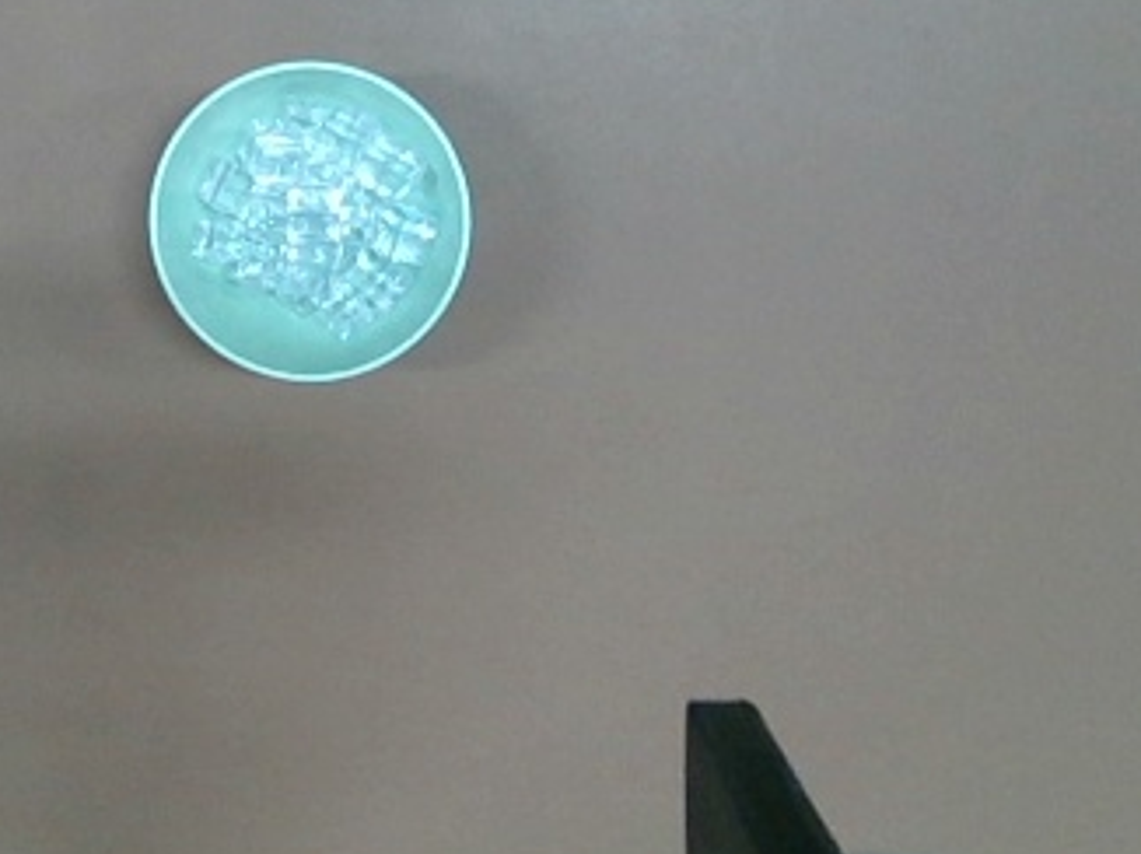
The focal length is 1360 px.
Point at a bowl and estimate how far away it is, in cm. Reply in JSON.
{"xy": [309, 218], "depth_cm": 59.7}
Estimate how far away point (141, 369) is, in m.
0.628
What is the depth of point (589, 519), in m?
0.633
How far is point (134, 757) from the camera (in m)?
0.651
